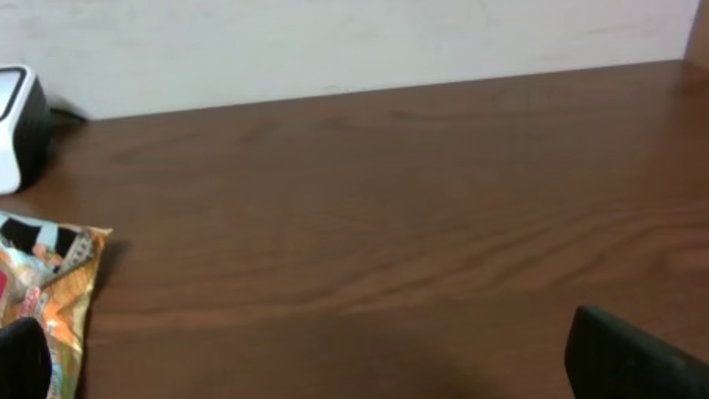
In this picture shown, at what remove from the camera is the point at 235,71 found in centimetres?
57.7

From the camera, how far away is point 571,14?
0.623 metres

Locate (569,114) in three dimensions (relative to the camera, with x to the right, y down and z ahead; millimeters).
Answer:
(220, -89, 551)

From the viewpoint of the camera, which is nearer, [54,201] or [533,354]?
[533,354]

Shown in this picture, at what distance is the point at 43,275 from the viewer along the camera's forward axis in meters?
0.300

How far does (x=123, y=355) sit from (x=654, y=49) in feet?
2.270

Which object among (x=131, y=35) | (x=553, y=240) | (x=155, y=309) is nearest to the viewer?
(x=155, y=309)

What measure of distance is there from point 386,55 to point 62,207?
0.387 meters

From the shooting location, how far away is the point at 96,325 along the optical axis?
31.1 cm

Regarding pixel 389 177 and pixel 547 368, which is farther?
pixel 389 177

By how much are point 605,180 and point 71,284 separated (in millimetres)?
416

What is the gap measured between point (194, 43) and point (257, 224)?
0.877 ft

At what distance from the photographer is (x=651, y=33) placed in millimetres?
657

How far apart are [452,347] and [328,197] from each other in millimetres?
172

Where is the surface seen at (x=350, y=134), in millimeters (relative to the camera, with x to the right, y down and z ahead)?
(-5, -66, 522)

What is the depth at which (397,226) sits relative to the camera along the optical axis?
0.396m

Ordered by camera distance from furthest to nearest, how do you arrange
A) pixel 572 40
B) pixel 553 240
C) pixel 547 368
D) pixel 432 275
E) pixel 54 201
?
pixel 572 40 → pixel 54 201 → pixel 553 240 → pixel 432 275 → pixel 547 368

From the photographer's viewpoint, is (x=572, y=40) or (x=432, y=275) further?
(x=572, y=40)

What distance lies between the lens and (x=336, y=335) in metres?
0.309

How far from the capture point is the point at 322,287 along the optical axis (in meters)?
0.342

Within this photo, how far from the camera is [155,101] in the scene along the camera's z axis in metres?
0.576

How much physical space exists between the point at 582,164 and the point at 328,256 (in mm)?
249

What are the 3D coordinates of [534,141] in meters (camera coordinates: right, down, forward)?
(0.170, -0.056, 0.506)
